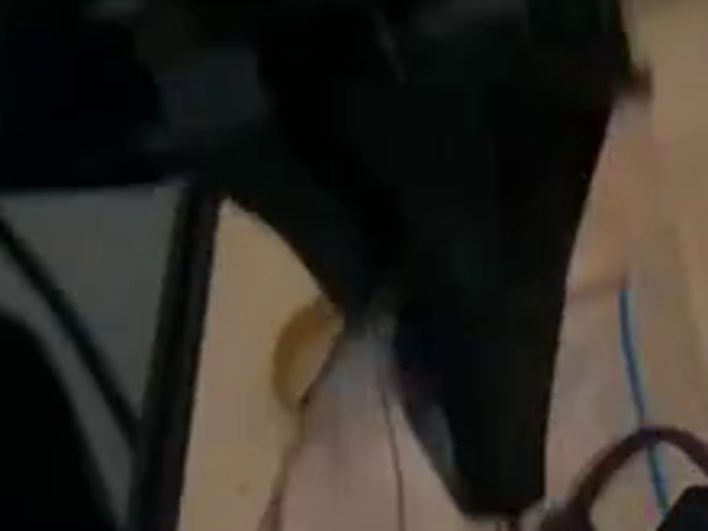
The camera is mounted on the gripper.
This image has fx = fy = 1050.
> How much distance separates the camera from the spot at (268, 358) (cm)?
44.9 cm
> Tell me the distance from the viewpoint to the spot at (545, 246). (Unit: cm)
17.4 cm
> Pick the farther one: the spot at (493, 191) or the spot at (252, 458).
the spot at (252, 458)
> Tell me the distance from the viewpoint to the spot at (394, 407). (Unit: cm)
17.6 cm
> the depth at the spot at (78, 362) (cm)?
80.7 cm
